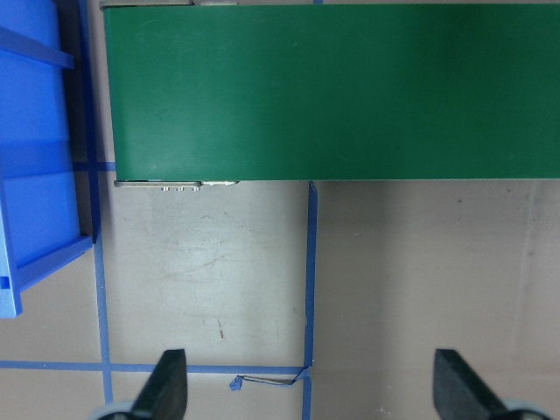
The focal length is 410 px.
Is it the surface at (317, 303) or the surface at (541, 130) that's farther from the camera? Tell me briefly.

The surface at (317, 303) is farther.

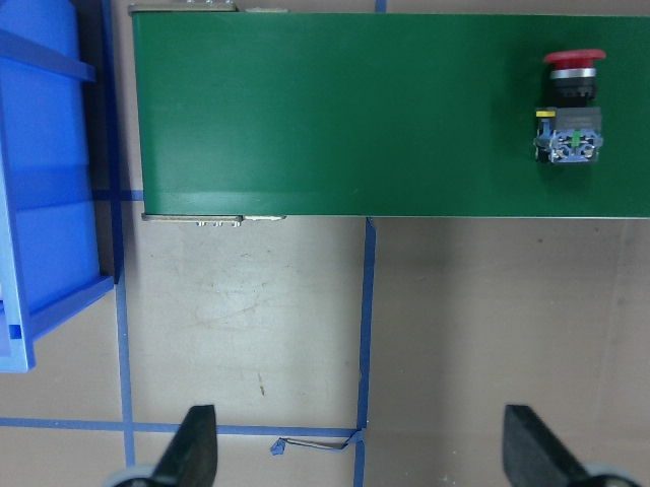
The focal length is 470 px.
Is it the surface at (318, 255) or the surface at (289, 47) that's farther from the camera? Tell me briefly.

The surface at (318, 255) is farther.

